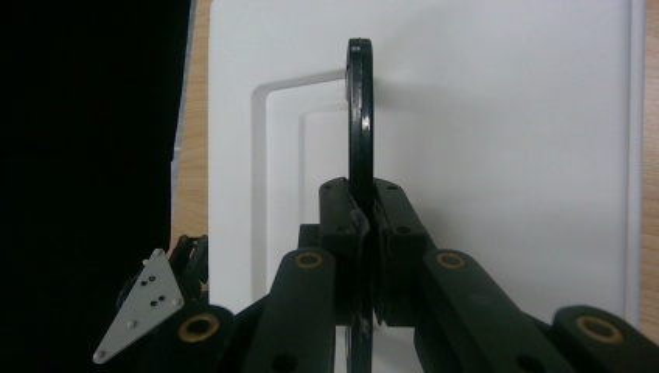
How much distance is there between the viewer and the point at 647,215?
210 millimetres

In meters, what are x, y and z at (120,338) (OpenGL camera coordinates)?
(-0.161, -0.117, -0.259)

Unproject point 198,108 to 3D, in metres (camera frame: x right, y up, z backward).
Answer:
(-0.178, 0.106, -0.458)

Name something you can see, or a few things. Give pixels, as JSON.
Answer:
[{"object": "thin black plastic carry handle", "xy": [358, 117]}]

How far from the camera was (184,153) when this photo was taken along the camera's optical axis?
1.548 ft

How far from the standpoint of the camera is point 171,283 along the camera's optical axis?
11.24 inches

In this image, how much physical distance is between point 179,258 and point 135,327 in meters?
0.091

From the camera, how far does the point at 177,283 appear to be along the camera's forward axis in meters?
0.289

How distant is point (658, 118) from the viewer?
208mm

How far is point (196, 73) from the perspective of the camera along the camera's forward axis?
1.513ft

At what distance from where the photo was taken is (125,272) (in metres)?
0.548

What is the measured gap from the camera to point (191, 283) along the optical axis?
340mm
